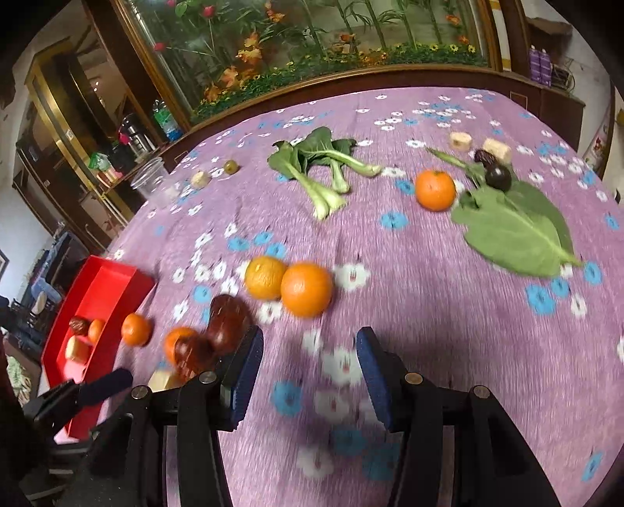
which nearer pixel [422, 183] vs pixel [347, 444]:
pixel [347, 444]
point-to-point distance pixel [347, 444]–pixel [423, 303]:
4 inches
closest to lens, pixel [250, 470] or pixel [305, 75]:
pixel [250, 470]
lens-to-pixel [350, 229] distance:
8 inches
